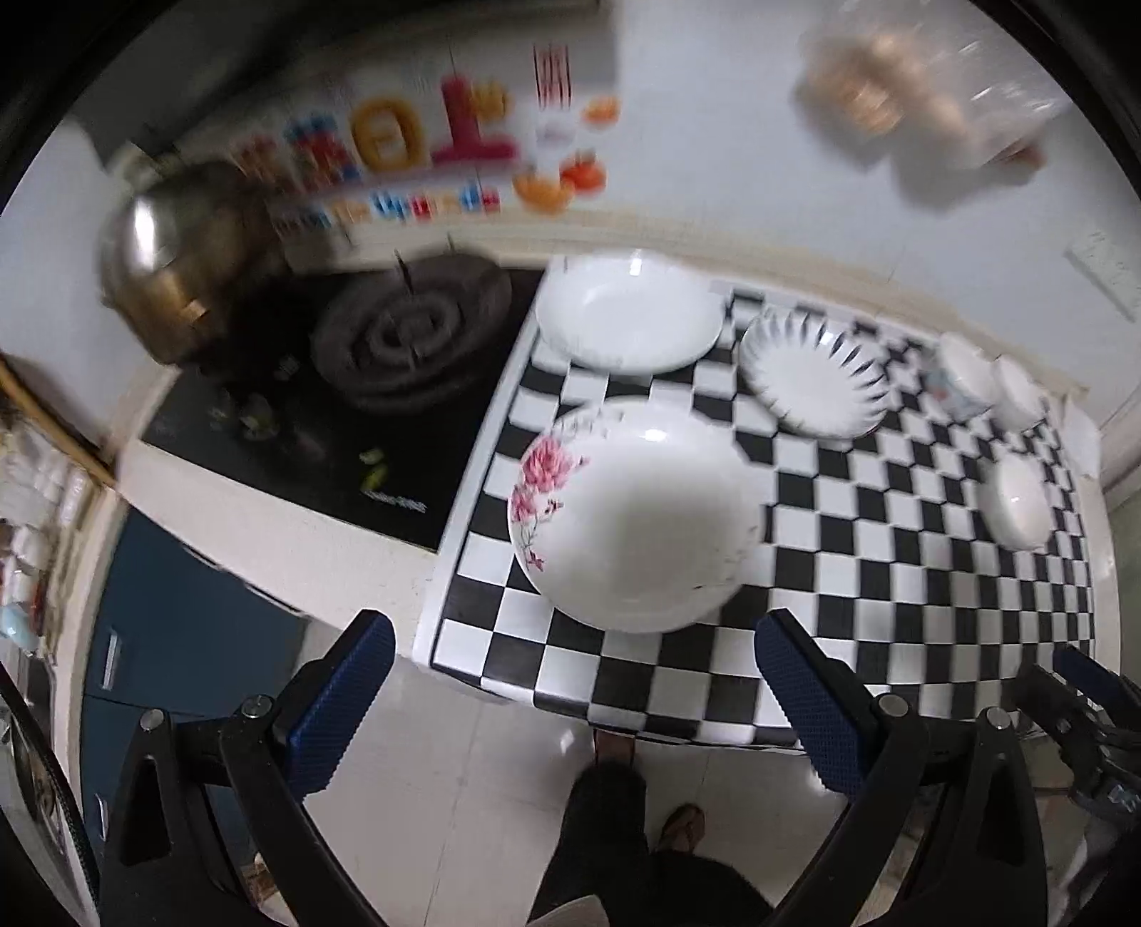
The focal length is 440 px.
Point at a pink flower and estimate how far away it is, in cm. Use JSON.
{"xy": [548, 465], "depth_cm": 35.1}
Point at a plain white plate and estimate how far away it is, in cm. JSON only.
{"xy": [628, 314], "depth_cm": 44.8}
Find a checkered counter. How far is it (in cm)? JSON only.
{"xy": [856, 628], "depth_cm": 28.1}
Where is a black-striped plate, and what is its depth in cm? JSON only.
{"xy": [817, 375], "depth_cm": 39.6}
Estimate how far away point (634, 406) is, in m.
0.369
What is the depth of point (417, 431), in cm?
38.5
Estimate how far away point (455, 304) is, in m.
0.427
